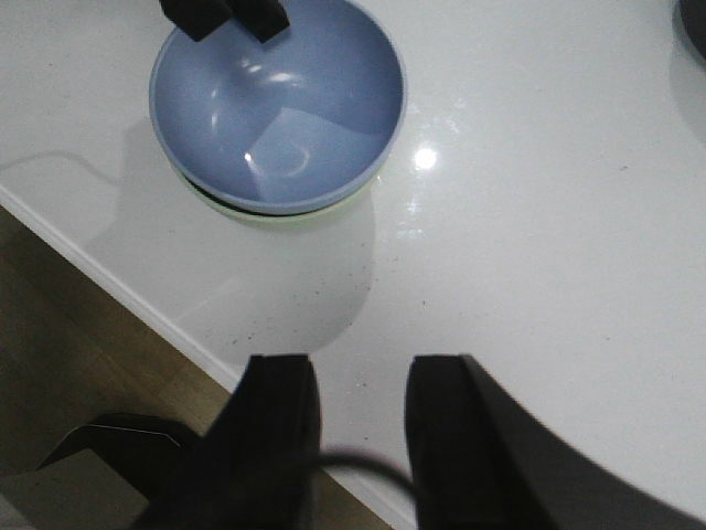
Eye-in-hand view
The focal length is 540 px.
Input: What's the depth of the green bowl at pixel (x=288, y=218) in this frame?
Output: 0.288 meters
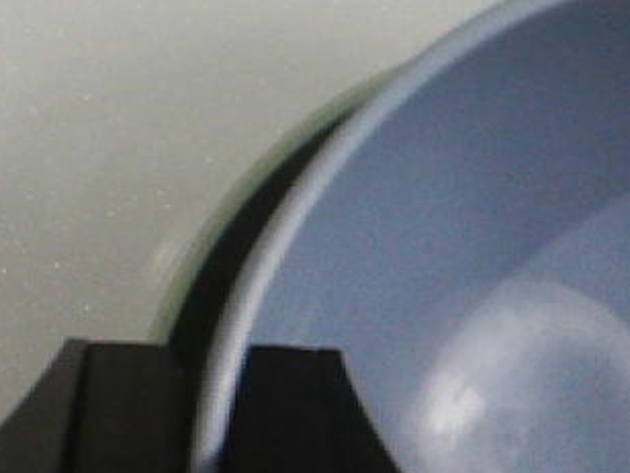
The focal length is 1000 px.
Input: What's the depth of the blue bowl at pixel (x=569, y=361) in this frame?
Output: 0.176 meters
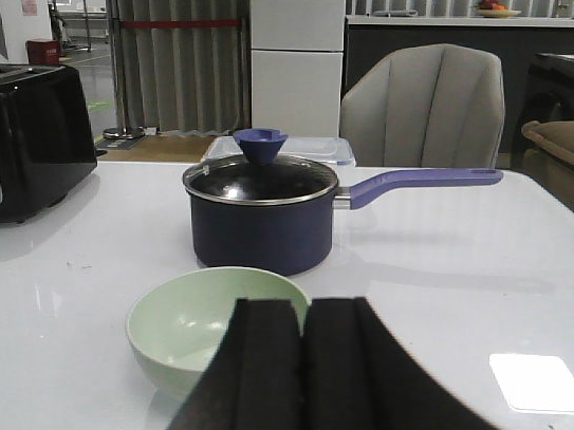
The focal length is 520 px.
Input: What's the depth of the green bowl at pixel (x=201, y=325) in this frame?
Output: 0.468 meters
